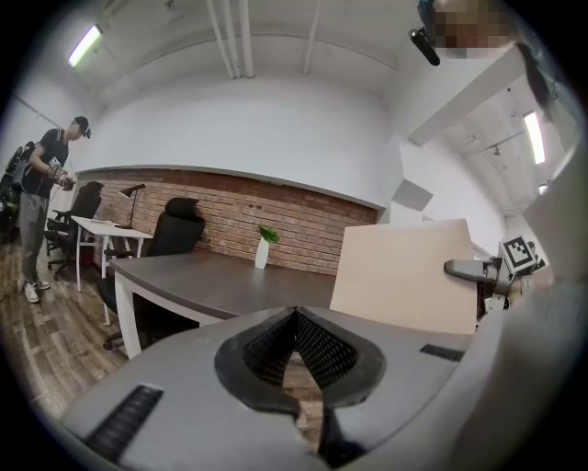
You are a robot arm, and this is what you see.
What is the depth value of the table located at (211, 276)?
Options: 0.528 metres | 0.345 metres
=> 0.528 metres
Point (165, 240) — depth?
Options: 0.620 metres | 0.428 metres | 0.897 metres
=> 0.897 metres
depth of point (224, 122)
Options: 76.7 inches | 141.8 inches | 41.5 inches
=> 41.5 inches
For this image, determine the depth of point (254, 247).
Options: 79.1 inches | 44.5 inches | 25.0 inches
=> 44.5 inches
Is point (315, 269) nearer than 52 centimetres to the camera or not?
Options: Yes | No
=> No
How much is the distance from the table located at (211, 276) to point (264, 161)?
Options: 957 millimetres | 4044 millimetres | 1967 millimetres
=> 957 millimetres
